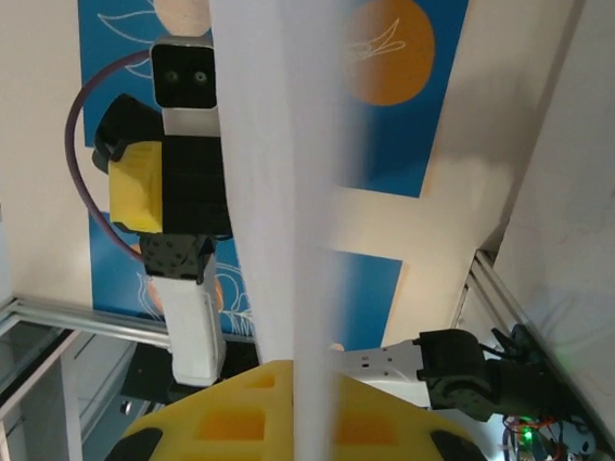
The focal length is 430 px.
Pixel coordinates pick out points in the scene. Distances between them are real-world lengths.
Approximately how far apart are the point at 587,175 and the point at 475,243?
29.5 centimetres

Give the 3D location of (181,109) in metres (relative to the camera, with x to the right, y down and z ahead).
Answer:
(-0.085, -0.082, 0.282)

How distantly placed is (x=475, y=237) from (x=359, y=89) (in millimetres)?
337

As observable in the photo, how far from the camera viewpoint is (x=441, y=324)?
2.797 ft

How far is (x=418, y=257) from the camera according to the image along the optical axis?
80.0 cm

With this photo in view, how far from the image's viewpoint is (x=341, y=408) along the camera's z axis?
2.86 inches

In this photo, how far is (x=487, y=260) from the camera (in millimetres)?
751

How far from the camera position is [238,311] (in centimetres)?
87.8

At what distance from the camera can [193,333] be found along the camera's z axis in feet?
1.560

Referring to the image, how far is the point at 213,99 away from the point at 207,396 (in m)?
0.243

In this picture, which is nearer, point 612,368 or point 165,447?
point 165,447

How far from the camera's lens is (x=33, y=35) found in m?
0.704

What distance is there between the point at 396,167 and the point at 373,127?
8.0 cm

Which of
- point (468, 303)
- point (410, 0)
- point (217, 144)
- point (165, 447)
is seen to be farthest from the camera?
point (468, 303)

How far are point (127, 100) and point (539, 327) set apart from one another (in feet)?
1.769

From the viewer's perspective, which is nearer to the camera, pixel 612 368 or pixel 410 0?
pixel 612 368

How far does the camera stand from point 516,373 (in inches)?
19.47

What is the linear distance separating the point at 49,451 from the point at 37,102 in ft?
12.665

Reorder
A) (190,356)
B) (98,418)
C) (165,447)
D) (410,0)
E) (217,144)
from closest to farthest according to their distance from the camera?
(165,447) → (217,144) → (190,356) → (410,0) → (98,418)

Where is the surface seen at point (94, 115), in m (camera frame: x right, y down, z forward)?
(-0.373, -0.202, 0.727)

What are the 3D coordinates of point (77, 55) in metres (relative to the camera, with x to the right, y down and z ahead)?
(-0.397, -0.302, 0.713)

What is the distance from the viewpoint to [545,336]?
1.755ft

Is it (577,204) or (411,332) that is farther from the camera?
(411,332)
